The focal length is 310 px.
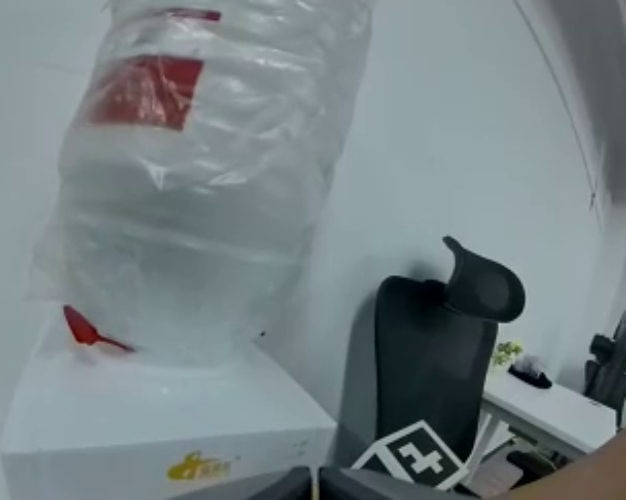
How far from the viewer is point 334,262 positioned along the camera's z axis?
59.2 centimetres

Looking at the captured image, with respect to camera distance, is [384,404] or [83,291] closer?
[83,291]

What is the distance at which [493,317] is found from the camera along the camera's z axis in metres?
0.69

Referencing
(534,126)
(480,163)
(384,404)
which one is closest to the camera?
(384,404)

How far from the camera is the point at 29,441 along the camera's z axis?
124 mm

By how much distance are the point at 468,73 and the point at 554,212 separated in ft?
3.27

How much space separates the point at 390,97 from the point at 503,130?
1.785 ft

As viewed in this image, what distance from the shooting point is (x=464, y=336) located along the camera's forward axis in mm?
736

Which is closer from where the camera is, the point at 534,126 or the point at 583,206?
the point at 534,126

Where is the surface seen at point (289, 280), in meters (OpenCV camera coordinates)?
(-0.021, 0.027, 0.272)

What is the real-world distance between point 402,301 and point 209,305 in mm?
482

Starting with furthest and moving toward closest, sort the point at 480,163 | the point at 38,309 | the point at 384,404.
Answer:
the point at 480,163 > the point at 384,404 > the point at 38,309

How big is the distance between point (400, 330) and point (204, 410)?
476mm

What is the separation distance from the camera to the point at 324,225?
56.9 centimetres

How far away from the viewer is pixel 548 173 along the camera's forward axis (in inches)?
48.14

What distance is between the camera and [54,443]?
13.0 cm

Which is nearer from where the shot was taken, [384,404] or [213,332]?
[213,332]

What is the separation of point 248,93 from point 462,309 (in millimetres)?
594

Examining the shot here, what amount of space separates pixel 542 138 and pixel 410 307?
1.08 meters

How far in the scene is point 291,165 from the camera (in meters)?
0.24

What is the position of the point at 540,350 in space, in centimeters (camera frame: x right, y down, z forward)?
(139.9, 55.4, 158.3)

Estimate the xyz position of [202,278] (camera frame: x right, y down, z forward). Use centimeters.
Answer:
(-8.1, 1.9, 22.0)

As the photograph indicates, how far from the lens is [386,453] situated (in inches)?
8.05
